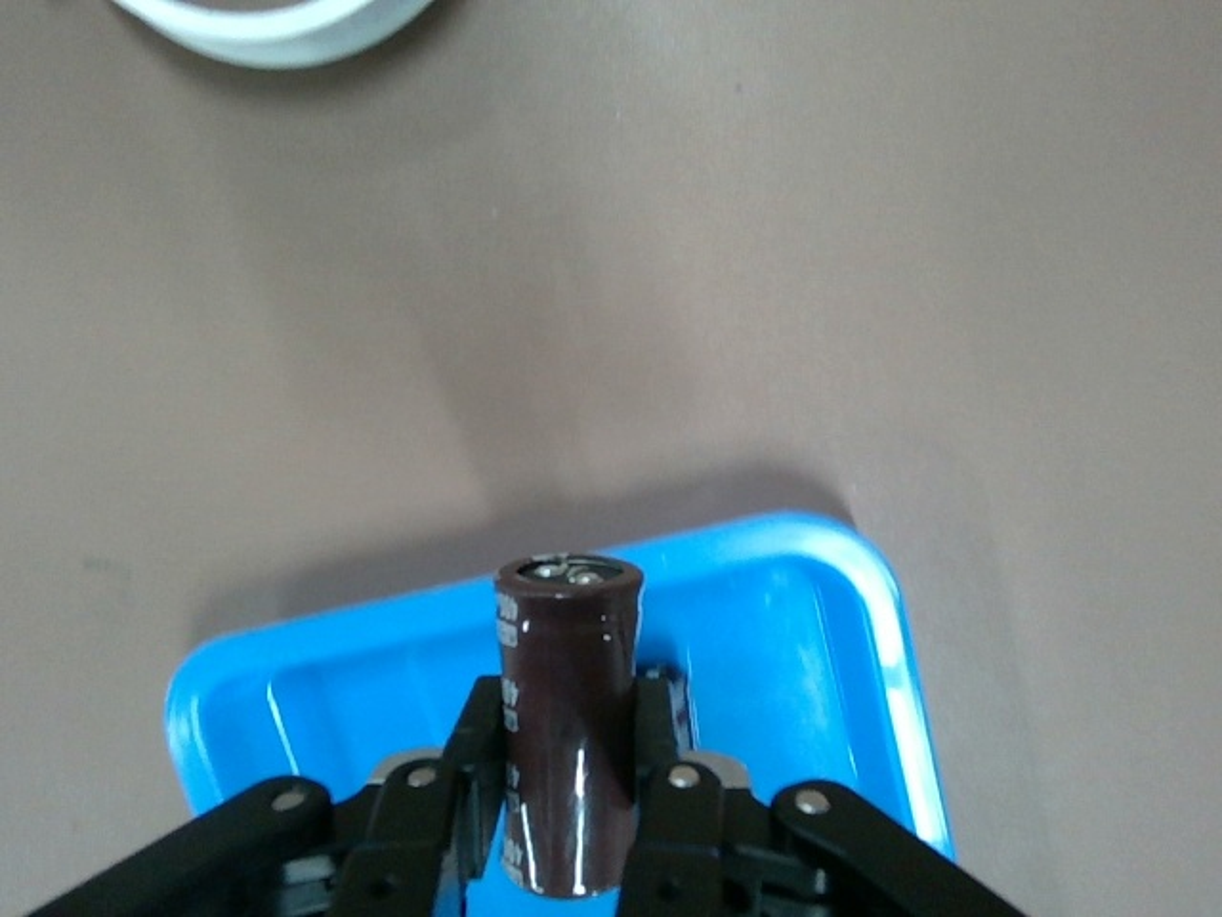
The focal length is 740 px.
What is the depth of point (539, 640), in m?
0.14
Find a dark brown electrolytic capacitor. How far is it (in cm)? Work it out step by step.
Location: (566, 606)
Endpoints: (506, 725), (631, 725)
Apparent size = 631 − 506 = 125 px
Real size ≈ 2.4 cm
Distance from the camera = focal length × real size / apparent size = 740 × 2.4 / 125 = 14.2 cm
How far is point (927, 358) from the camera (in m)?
0.25
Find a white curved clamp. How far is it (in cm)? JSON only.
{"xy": [312, 33], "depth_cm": 22.6}
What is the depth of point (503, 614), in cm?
14.0
